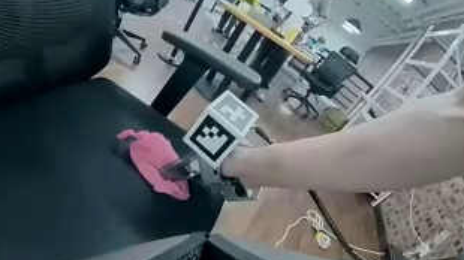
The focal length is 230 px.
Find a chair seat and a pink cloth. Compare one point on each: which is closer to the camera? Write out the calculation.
Chair seat: at (27, 189), depth: about 28.2 cm
Pink cloth: at (150, 151), depth: about 41.7 cm
Comparison: 28.2 < 41.7
Answer: chair seat
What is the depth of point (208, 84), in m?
2.08
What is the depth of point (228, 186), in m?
0.35
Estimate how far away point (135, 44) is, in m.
1.96
